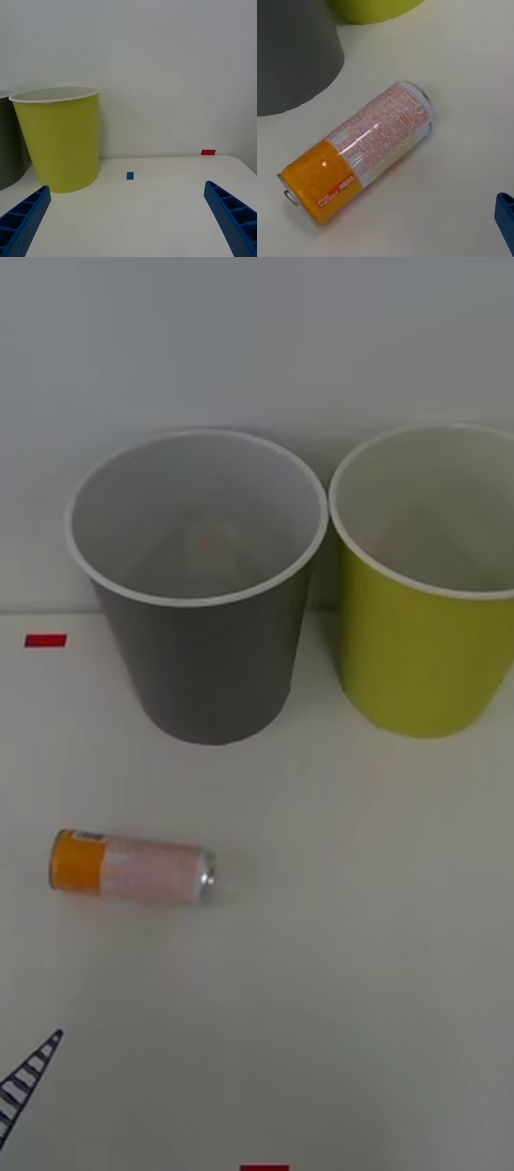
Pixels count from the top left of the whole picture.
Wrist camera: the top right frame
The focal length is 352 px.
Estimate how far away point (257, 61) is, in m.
0.37
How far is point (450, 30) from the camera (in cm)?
43.3
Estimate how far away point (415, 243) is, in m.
0.24
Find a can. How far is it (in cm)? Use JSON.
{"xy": [358, 152], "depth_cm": 26.5}
